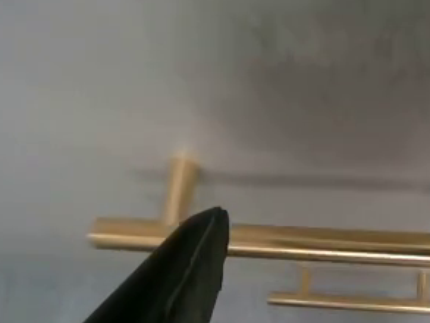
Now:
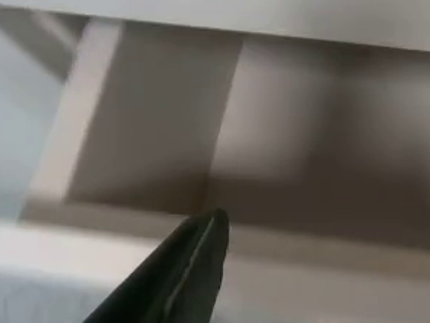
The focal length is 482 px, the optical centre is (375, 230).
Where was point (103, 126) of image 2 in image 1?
out of view
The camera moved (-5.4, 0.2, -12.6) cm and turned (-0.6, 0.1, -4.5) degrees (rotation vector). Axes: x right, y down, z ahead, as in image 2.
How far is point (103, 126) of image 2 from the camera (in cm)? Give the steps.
In image 1: out of view, so can't triangulate
Estimated depth: about 24.5 cm
